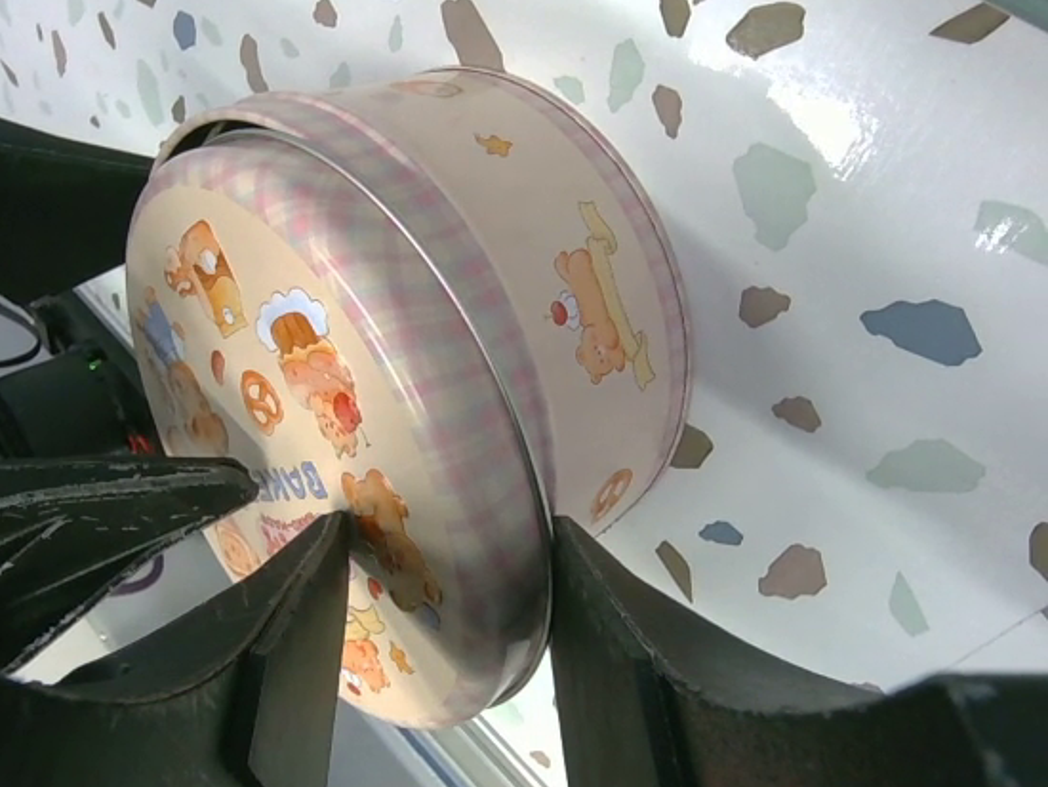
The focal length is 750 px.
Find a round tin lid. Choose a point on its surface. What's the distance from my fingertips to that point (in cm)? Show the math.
Where the fingertips would meet: at (446, 532), depth ≈ 14.9 cm
Round tin lid: at (305, 345), depth ≈ 12.8 cm
Forward = object depth − fingertip depth = 12.8 − 14.9 = -2.1 cm
Right of the fingertips ≈ -2.4 cm
Down from the fingertips ≈ -3.4 cm
Total distance = √(forward² + right² + down²) = √((-2.1)² + (-2.4)² + (-3.4)²) = 4.7 cm
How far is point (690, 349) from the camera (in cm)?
16.8
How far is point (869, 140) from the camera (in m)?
0.128
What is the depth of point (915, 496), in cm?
14.8
